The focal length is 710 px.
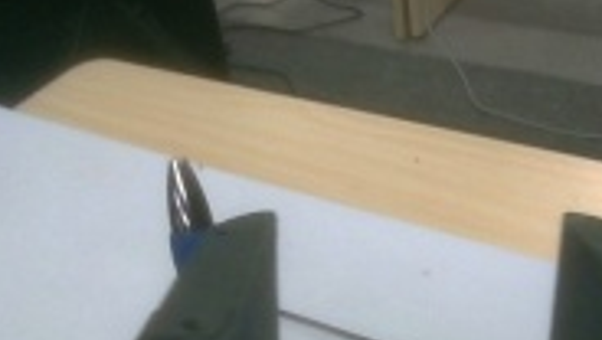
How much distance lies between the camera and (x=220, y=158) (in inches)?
16.68

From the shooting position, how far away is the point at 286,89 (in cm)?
174.3

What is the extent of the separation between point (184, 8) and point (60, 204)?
1063 millimetres

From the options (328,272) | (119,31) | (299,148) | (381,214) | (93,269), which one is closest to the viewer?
(328,272)

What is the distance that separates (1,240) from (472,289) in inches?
9.18

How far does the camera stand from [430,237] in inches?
12.43

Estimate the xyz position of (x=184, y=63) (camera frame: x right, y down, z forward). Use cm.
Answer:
(-22.5, -20.6, 143.4)

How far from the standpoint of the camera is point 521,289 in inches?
11.16

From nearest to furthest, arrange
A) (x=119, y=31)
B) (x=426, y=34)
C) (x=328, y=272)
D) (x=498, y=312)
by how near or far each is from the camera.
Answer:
(x=498, y=312), (x=328, y=272), (x=119, y=31), (x=426, y=34)

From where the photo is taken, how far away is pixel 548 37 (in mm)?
1756

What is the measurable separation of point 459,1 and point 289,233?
5.756ft

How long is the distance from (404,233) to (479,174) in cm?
7.8

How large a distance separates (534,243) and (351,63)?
4.888ft

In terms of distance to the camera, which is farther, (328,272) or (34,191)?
(34,191)

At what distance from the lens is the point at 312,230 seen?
33.2 cm

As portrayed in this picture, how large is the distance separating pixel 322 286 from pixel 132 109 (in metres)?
0.232

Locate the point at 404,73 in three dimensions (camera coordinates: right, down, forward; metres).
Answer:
(0.250, -0.231, 1.720)

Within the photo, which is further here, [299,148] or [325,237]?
[299,148]

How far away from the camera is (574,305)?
90mm

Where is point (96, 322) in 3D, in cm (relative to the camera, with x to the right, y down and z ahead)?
(-8.8, 6.6, 31.0)

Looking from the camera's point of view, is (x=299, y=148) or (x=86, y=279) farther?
(x=299, y=148)

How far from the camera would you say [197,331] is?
72 mm

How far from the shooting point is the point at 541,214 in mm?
345
